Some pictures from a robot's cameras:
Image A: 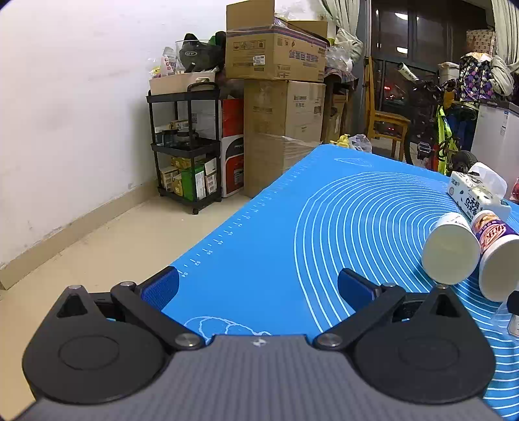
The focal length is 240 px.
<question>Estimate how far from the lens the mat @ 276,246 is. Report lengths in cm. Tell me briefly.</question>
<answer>The depth is 25.6 cm.</answer>
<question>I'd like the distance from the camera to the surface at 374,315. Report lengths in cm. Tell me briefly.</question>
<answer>7.1 cm, roughly.</answer>
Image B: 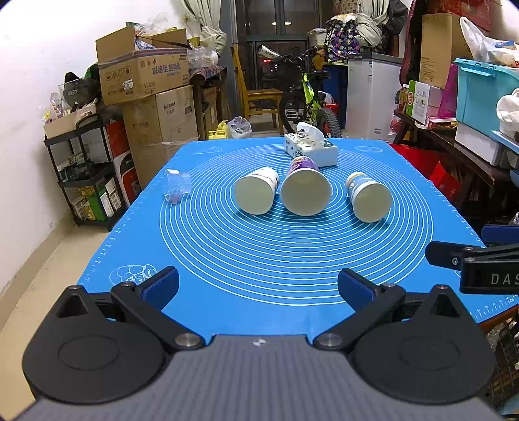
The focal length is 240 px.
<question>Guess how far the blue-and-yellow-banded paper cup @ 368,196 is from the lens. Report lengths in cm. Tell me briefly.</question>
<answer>Somewhere near 34.6 cm.</answer>
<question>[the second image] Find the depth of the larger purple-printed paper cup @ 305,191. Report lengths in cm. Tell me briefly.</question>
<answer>It's about 37.0 cm away.</answer>
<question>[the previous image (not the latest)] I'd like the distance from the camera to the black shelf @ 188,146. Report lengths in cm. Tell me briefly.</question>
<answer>100.0 cm.</answer>
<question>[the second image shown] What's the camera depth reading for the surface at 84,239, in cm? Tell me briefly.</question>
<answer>I'd say 104.2 cm.</answer>
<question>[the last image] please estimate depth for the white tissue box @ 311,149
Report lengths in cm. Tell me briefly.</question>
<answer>Depth: 51.3 cm.</answer>
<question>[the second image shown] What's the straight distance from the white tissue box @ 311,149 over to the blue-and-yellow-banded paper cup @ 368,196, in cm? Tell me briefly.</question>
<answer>Roughly 21.0 cm in a straight line.</answer>
